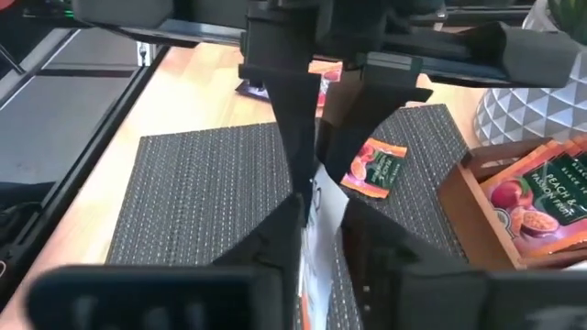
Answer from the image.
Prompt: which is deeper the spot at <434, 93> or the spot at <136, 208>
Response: the spot at <434, 93>

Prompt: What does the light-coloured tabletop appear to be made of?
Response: Wood or a wood-effect laminate.

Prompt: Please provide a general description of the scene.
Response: A black robotic gripper is holding a thin packet above a dark grey mat on a light wooden surface. Colourful sachets with fruit pictures lie on the mat and in a brown box at the right. A white and grey pot with a geometric pattern stands in the upper right.

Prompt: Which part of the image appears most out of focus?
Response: The dark shapes along the bottom edge, closest to the camera, are the most blurred.

